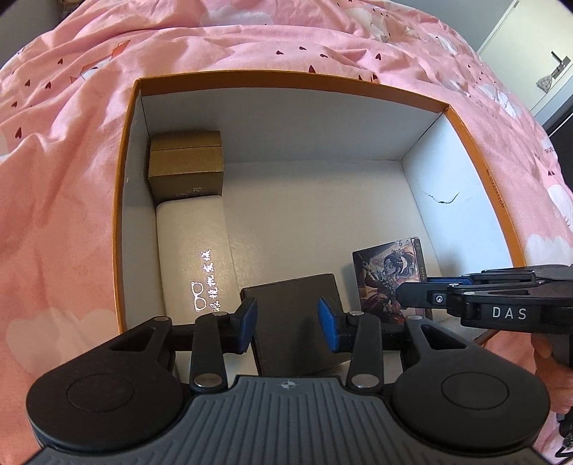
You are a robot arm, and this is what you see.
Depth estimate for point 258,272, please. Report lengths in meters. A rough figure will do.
0.23 meters

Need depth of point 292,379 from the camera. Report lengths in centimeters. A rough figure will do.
6 centimeters

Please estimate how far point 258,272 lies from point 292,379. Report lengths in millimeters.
171 millimeters

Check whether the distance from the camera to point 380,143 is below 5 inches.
No

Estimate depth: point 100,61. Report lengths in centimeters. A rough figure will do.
26 centimeters

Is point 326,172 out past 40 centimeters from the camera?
No

